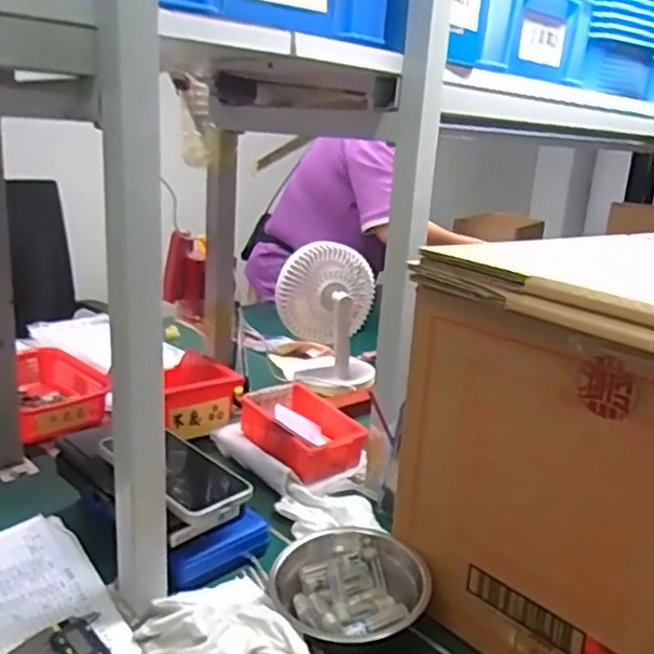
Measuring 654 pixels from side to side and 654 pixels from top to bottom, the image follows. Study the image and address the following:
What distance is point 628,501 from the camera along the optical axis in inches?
16.97

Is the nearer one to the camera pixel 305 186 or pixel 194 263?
pixel 194 263

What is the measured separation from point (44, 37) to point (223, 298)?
0.390 m

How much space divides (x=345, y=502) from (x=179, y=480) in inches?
16.81

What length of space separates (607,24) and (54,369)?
880 millimetres

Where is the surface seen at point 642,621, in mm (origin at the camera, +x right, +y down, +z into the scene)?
(203, 189, 434)

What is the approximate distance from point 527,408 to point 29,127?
1343 millimetres

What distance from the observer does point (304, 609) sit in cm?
55.2

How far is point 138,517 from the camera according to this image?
536mm

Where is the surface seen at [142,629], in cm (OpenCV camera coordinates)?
(-14.7, 24.1, 53.8)

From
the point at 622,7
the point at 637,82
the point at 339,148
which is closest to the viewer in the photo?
the point at 622,7

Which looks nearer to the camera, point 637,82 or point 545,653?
point 545,653

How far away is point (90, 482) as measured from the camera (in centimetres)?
66.0

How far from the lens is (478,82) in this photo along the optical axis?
718 millimetres

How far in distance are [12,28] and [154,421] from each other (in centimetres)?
38.2

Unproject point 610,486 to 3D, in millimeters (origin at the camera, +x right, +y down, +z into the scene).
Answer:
(184, 103, 439)

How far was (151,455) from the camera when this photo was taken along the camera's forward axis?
52.7 centimetres

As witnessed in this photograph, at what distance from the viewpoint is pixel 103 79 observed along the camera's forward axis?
442mm

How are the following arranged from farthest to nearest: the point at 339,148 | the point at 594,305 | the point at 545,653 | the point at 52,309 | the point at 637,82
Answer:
the point at 52,309 → the point at 339,148 → the point at 637,82 → the point at 545,653 → the point at 594,305

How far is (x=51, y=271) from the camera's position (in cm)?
156.4

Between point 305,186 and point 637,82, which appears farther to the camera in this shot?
point 305,186

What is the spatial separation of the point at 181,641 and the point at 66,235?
1.240 metres

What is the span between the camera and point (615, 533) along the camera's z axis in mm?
443
